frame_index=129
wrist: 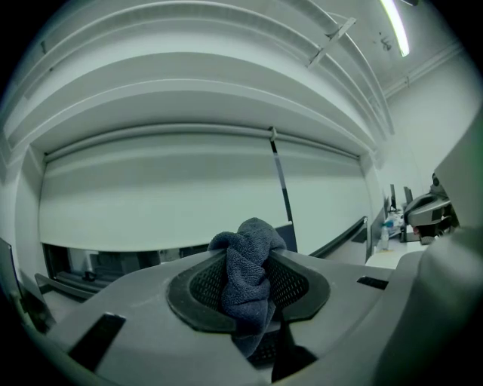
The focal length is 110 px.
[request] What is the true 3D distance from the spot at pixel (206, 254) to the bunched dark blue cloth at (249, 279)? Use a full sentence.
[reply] The bunched dark blue cloth at (249, 279) lies at a distance from the spot at pixel (206, 254) of about 4.5 cm.
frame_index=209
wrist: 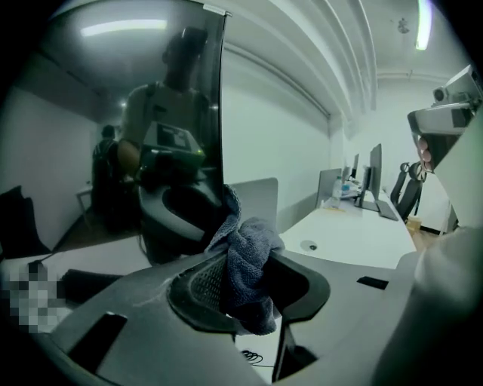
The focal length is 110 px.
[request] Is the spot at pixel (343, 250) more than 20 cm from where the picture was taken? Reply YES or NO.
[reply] YES.
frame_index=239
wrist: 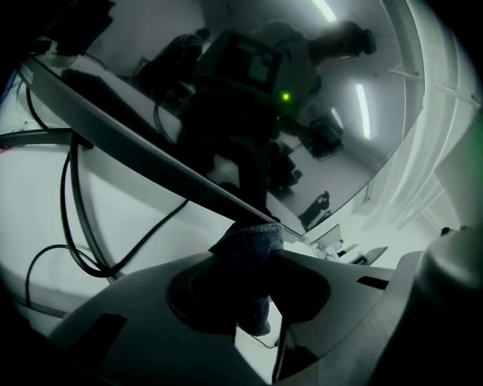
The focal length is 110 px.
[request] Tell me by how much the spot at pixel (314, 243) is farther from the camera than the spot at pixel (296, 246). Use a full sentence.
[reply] The spot at pixel (314, 243) sits deeper in the scene than the spot at pixel (296, 246), by 15.3 cm.
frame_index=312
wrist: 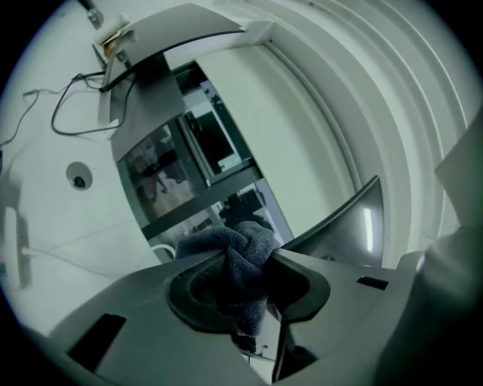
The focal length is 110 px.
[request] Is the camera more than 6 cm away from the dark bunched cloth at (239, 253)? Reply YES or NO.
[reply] YES.
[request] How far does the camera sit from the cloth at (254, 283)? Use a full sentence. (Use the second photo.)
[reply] The distance from the camera to the cloth at (254, 283) is 8.0 cm.
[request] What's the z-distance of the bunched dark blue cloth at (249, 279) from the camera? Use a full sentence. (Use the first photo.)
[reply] The bunched dark blue cloth at (249, 279) sits 8.9 cm from the camera.
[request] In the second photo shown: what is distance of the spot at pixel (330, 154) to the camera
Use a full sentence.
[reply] Judging by eye, the spot at pixel (330, 154) is 143.8 cm from the camera.
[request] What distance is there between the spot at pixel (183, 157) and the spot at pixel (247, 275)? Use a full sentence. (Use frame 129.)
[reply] The distance of the spot at pixel (183, 157) from the spot at pixel (247, 275) is about 57.5 cm.
